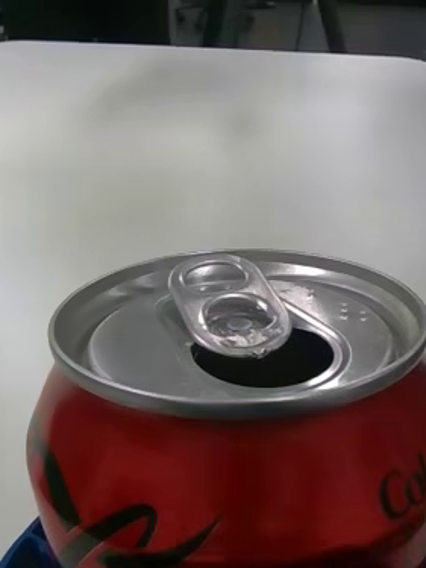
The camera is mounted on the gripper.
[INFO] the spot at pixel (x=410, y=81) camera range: 27.7 inches
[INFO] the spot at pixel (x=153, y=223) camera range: 15.9 inches
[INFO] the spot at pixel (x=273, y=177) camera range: 18.4 inches
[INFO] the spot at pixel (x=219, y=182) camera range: 18.2 inches
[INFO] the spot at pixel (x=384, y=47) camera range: 158.4 inches
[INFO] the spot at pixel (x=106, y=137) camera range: 21.7 inches
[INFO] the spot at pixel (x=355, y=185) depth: 17.8 inches
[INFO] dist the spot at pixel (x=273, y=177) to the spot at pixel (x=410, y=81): 13.5 inches
